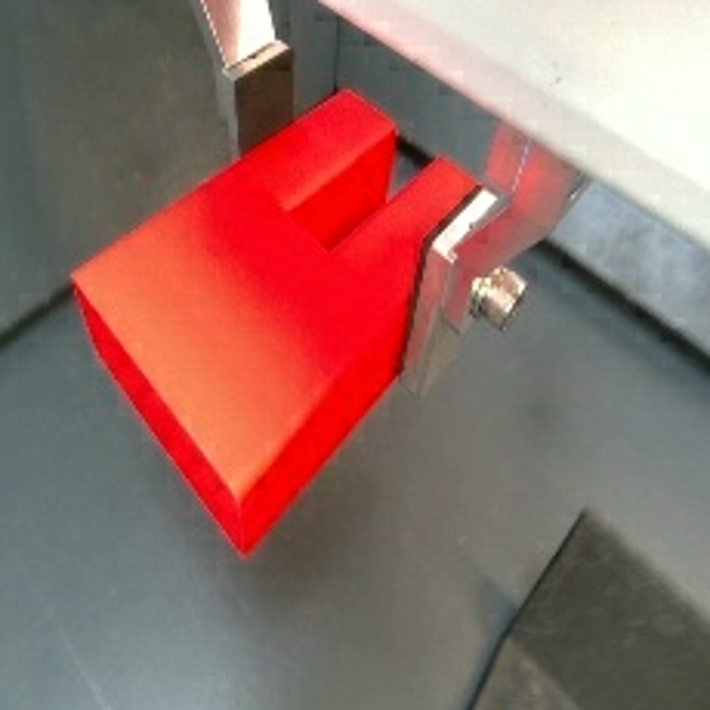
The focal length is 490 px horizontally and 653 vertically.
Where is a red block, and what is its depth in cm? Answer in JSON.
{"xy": [257, 316], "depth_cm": 11.9}
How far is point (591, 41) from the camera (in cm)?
6.1
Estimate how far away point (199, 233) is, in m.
0.133
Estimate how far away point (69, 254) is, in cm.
21.8
